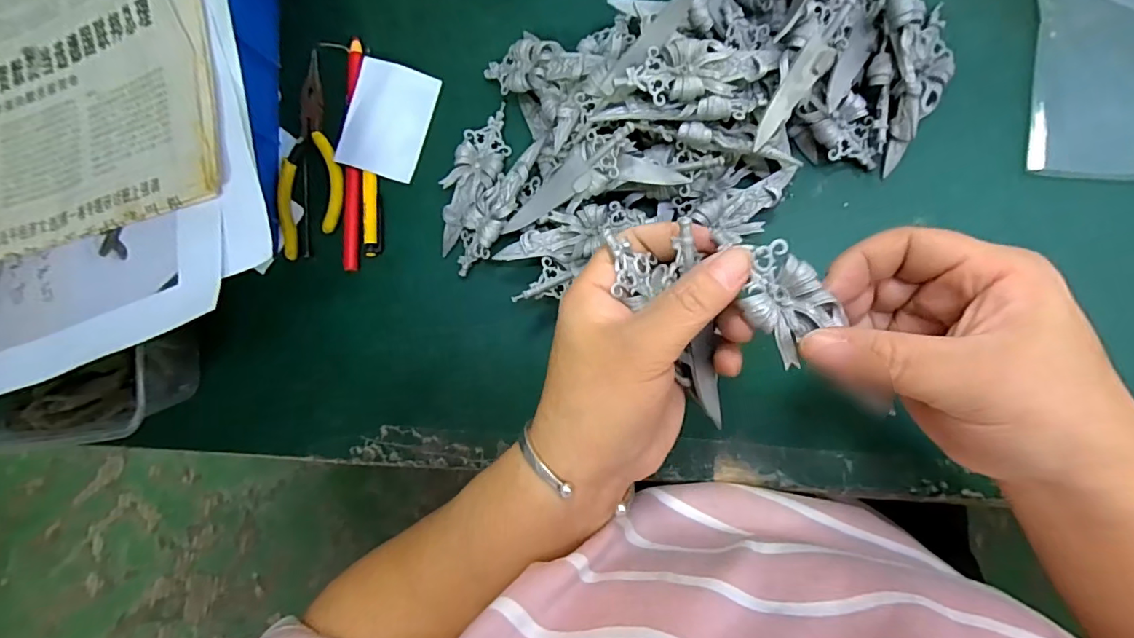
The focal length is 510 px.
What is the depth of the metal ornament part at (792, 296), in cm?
19.9
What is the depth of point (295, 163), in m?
0.34
